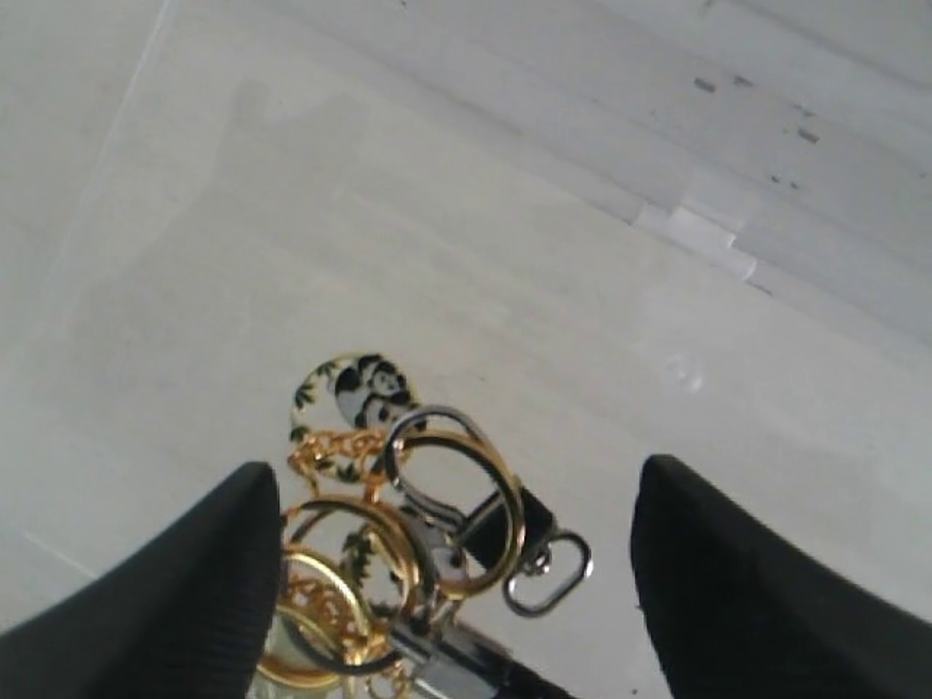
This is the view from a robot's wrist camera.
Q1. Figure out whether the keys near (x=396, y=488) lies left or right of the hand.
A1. left

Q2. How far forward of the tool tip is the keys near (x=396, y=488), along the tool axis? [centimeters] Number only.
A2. 0.9

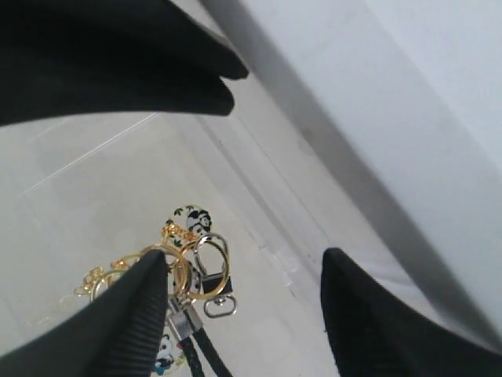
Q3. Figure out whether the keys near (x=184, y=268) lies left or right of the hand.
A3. left

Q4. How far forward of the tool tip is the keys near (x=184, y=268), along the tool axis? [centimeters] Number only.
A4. 7.1

